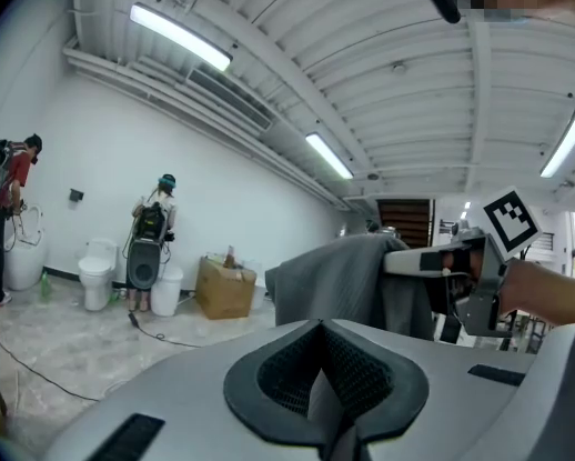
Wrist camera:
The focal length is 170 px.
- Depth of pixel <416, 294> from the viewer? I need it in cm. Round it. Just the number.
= 15
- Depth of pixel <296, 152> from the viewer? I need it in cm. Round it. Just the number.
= 310
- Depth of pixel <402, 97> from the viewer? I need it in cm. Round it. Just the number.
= 128
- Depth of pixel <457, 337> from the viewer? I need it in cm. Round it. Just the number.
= 135
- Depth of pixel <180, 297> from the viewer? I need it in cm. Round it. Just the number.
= 223
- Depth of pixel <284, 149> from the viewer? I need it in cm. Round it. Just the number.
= 309
